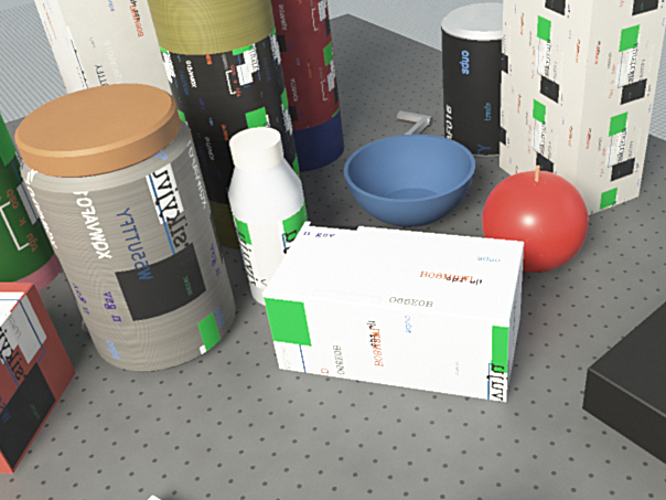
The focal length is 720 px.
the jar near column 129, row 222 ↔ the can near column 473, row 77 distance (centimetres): 30.6
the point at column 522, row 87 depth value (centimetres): 52.4
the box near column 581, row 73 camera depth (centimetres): 45.5
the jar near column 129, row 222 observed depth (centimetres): 38.1
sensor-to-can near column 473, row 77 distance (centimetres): 56.3
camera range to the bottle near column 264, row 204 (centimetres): 43.6
